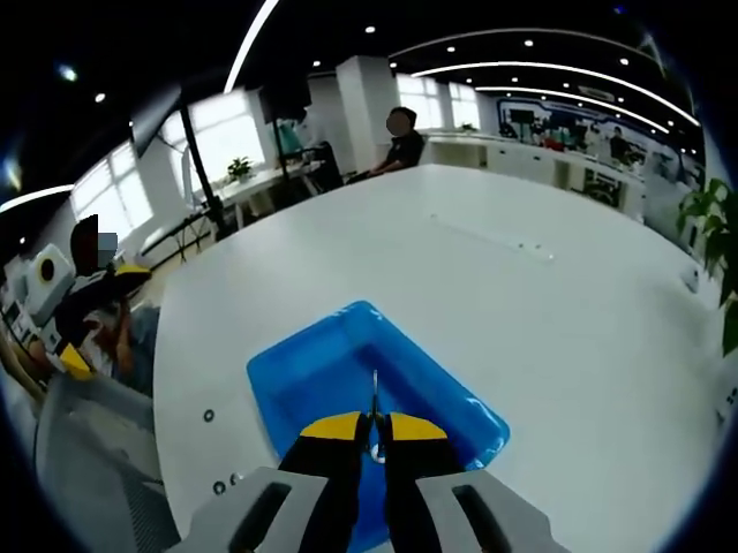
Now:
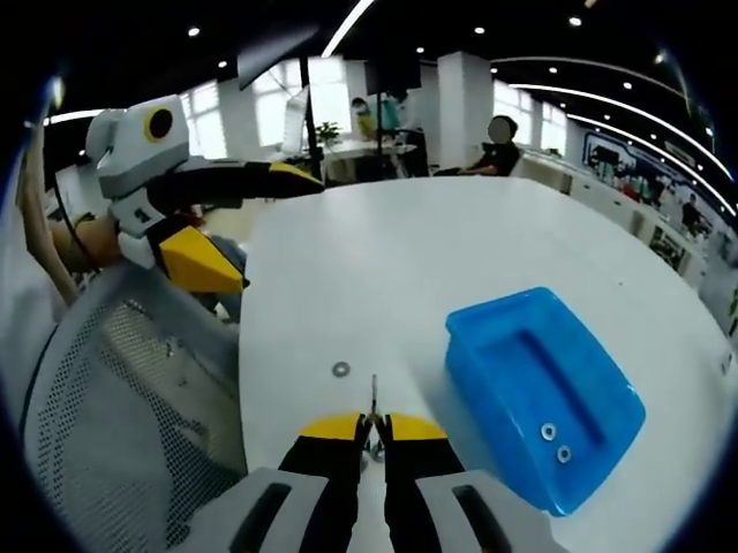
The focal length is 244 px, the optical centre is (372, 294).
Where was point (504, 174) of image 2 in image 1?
[411, 165]
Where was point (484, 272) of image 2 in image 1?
[338, 289]
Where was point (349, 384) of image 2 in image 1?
[215, 424]
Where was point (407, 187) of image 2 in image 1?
[293, 214]
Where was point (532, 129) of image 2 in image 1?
[442, 112]
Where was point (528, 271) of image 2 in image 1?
[391, 272]
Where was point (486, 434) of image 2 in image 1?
hidden
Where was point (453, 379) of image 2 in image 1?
[287, 410]
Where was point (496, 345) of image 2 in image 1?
[330, 368]
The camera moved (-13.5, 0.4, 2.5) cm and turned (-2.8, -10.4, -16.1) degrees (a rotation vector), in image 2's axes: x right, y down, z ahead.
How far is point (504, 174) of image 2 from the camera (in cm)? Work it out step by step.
Same point in image 1: (411, 165)
Lens distortion: too large to triangulate
Depth ≈ 153.4 cm
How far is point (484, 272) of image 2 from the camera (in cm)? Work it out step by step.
Same point in image 1: (338, 289)
Lens distortion: too large to triangulate
Depth ≈ 30.9 cm
